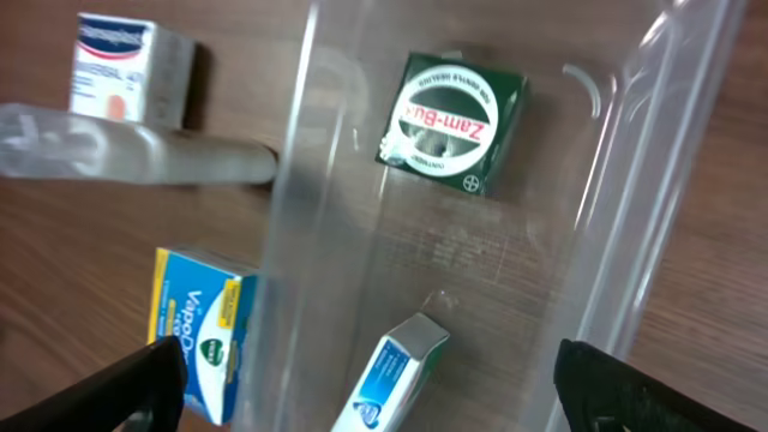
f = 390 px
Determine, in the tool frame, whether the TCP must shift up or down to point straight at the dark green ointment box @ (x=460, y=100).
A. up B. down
A
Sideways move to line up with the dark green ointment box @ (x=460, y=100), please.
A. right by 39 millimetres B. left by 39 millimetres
A
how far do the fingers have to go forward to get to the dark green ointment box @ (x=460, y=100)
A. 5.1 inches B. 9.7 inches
A
